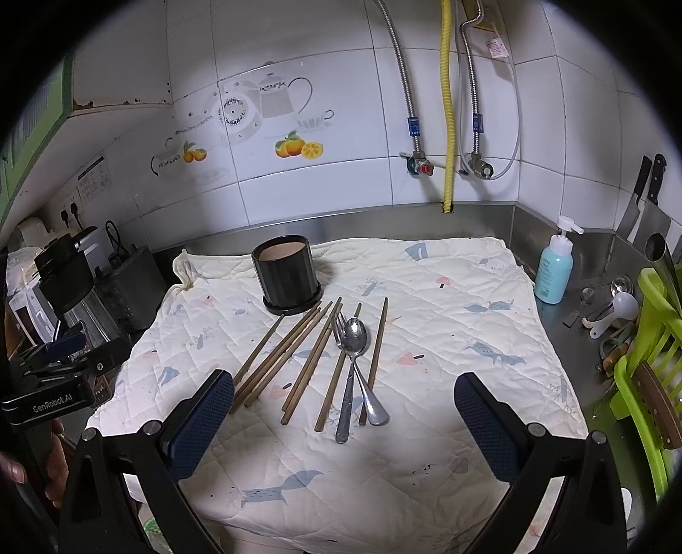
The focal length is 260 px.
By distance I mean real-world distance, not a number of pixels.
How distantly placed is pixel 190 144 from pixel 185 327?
1.338 feet

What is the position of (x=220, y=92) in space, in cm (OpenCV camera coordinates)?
(-25.9, -42.9, 38.5)

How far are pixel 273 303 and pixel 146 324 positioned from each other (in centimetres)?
33.8

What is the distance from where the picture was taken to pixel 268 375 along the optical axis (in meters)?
0.343

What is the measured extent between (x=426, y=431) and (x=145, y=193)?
2.542 ft

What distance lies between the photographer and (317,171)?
0.503 metres

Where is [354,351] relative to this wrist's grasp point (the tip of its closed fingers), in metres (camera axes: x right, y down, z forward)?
(0.015, 0.042, 0.221)

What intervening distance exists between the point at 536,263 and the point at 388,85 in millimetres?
487

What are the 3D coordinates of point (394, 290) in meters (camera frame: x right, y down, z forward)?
(0.095, -0.006, 0.472)

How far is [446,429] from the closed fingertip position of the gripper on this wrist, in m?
0.194

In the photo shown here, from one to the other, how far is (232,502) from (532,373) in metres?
0.399

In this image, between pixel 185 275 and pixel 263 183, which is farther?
pixel 185 275

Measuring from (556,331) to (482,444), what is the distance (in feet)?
1.301

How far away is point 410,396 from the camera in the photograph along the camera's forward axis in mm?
289

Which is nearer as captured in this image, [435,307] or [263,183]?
[435,307]

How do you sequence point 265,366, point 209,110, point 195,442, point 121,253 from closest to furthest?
point 195,442
point 265,366
point 209,110
point 121,253

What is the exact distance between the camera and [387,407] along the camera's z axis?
0.282 meters

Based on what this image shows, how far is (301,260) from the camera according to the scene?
42.1 centimetres

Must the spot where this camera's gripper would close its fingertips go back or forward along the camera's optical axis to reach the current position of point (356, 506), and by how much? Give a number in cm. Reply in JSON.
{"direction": "forward", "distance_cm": 6.0}

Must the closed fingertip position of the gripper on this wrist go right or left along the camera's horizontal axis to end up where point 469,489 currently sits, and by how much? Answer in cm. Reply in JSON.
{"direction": "right", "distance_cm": 12.0}

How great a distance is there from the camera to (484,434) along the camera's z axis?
74mm

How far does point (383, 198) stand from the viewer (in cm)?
53.8

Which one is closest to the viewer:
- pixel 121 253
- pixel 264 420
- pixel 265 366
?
pixel 264 420

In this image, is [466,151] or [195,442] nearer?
[195,442]

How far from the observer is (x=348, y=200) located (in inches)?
21.28

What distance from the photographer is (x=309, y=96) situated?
408 millimetres

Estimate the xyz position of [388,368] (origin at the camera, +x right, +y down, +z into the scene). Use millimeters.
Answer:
(60, 98, 331)
